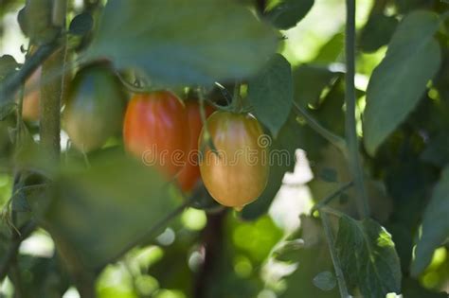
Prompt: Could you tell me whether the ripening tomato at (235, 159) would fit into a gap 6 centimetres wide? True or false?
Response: True.

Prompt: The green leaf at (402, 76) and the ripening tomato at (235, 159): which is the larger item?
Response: The green leaf.

